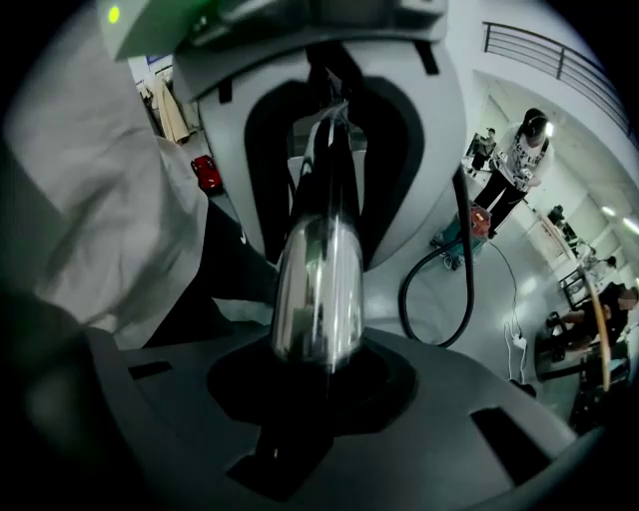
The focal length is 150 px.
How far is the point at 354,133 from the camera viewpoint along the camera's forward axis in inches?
85.16

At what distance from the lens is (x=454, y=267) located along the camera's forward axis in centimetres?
101.3

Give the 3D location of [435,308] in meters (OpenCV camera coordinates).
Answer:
(0.849, 0.417, 0.854)

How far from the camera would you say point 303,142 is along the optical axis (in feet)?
6.818

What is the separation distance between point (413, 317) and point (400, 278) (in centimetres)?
28.6

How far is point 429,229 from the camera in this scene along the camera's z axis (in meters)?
1.316

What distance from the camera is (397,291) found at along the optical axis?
934 mm

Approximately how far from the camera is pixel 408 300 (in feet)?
2.944

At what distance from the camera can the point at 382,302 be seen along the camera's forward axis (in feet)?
2.933

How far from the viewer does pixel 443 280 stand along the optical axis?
3.219ft

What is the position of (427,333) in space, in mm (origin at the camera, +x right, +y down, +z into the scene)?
(724, 542, 761)

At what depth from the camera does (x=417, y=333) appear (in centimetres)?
76.7

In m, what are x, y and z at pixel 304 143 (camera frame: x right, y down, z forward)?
(-0.180, -1.699, 2.095)
